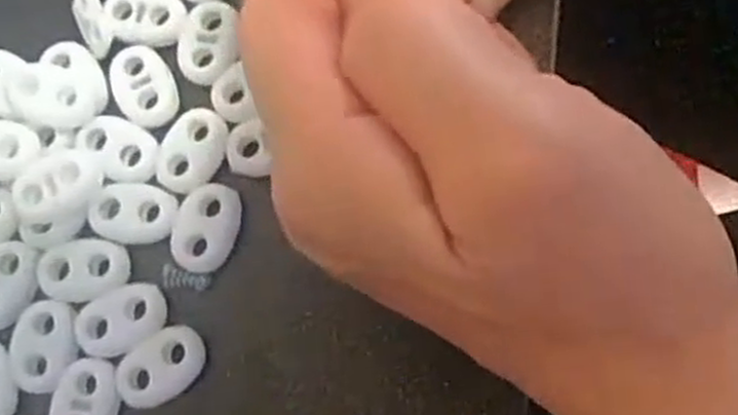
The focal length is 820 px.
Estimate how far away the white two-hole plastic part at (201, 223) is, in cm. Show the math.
Edge pixels: (206, 184), (206, 274)
True size ≈ 2.2 cm
Size in the image = 274 - 184 = 90 px
Distance = focal length × true size / size in the image = 820 × 2.2 / 90 = 20.0 cm
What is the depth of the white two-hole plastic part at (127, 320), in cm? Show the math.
Edge pixels: (78, 344), (164, 297)
True size ≈ 2.4 cm
Size in the image = √((164 - 78)² + (344 - 297)²) = 98 px
Distance = focal length × true size / size in the image = 820 × 2.4 / 98 = 20.1 cm
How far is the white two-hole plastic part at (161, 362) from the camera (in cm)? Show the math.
Edge pixels: (120, 396), (202, 339)
True size ≈ 2.4 cm
Size in the image = √((202 - 120)² + (396 - 339)²) = 100 px
Distance = focal length × true size / size in the image = 820 × 2.4 / 100 = 19.7 cm
